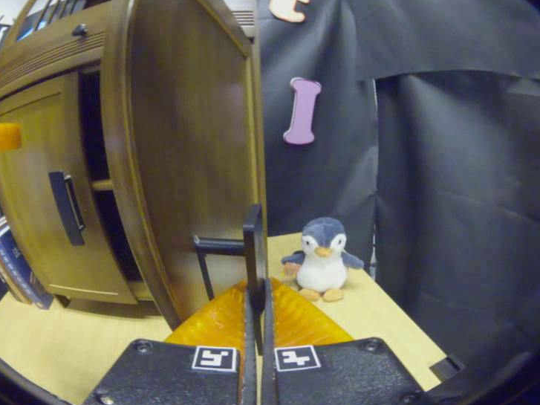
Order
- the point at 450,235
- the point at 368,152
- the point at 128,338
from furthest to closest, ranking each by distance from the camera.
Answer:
the point at 368,152 → the point at 450,235 → the point at 128,338

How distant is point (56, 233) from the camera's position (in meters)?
0.313

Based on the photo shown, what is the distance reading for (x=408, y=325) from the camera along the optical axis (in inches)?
15.68

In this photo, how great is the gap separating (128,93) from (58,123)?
323 millimetres

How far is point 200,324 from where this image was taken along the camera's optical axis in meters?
0.092

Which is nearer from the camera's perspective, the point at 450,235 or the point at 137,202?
the point at 137,202

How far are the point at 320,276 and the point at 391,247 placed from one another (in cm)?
59.5

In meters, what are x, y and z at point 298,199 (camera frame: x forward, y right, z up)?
(1.125, 0.134, 0.015)

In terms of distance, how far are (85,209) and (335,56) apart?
1.128m

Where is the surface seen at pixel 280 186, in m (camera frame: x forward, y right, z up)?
(1.080, 0.048, 0.084)

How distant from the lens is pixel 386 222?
0.994 m

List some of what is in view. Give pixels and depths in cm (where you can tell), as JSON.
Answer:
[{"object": "toy penguin", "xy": [321, 261], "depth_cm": 52.5}, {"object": "handle", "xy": [253, 250], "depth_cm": 11.6}, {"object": "worktop", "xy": [76, 346]}]

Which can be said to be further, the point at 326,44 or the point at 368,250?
the point at 368,250

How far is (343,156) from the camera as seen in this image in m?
1.064

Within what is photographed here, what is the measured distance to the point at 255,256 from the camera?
0.117 metres

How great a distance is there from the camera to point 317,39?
2.680 ft

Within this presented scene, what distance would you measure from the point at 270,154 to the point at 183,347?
0.983m

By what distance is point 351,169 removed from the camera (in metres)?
1.097
